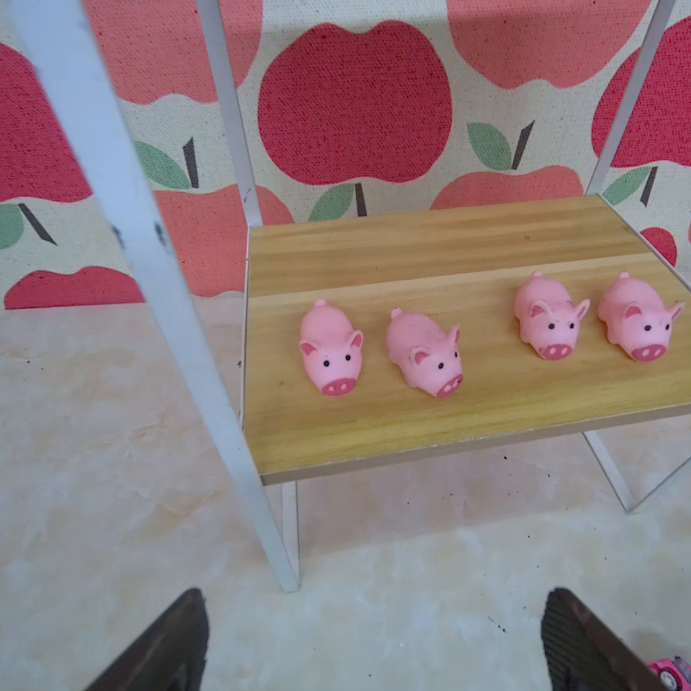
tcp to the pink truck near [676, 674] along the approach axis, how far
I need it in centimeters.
8.9 cm.
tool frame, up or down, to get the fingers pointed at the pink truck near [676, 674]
Down.
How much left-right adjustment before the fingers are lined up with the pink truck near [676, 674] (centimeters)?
Right: 18.5 cm.
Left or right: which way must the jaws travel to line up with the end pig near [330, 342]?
Left.
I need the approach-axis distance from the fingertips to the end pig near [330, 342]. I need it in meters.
0.133 m.
